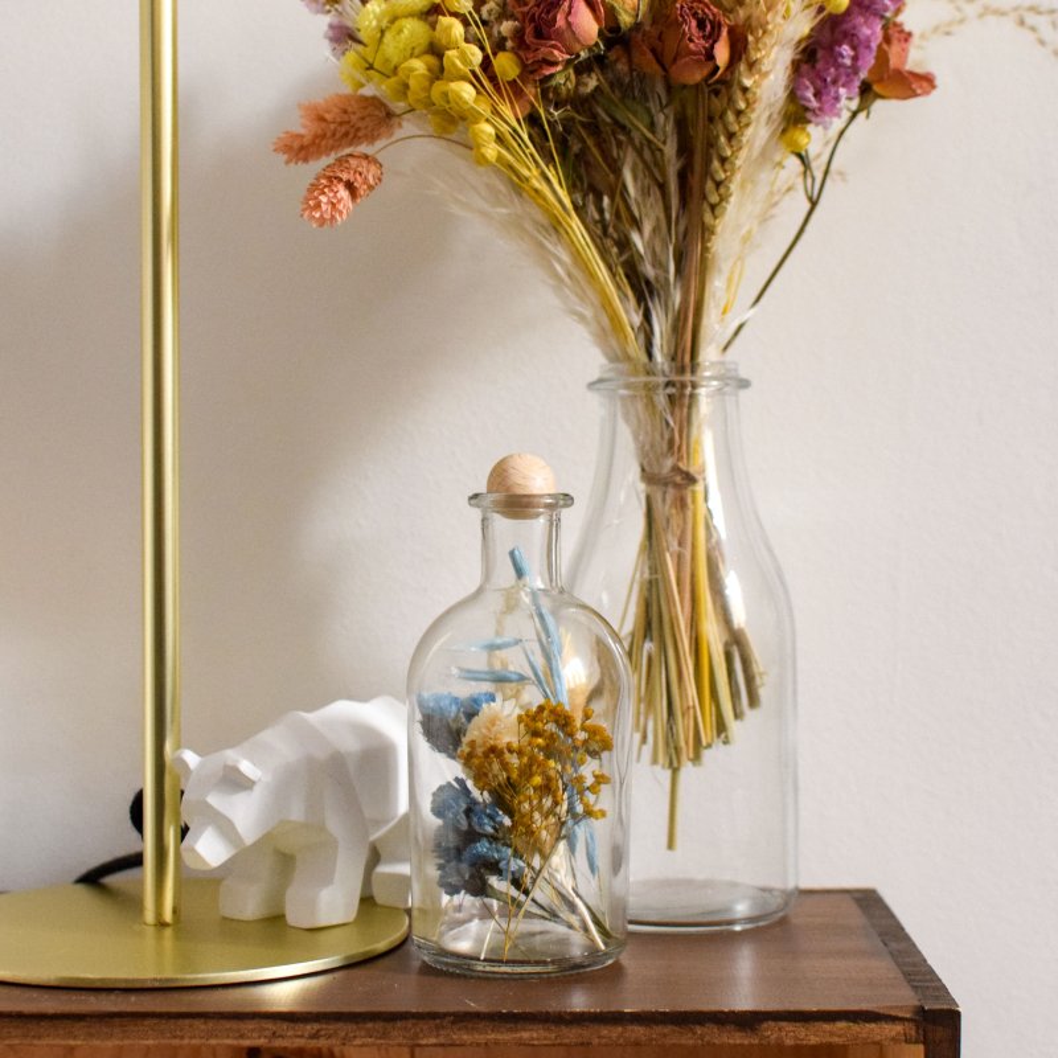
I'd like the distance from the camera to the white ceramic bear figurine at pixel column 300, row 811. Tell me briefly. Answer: Around 0.710 m.
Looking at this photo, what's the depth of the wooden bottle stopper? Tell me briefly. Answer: It's about 0.694 m away.
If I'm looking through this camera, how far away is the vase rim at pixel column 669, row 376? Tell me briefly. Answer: Looks like 0.746 m.
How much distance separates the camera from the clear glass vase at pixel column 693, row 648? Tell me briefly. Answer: It's roughly 0.742 m from the lens.
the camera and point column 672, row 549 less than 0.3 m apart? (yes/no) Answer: No.
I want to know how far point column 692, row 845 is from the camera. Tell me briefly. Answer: Roughly 0.754 m from the viewpoint.
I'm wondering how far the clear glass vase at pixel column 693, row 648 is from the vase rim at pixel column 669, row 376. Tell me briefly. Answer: I'd say 0.103 m.
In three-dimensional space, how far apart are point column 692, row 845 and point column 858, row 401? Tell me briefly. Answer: Close to 0.208 m.
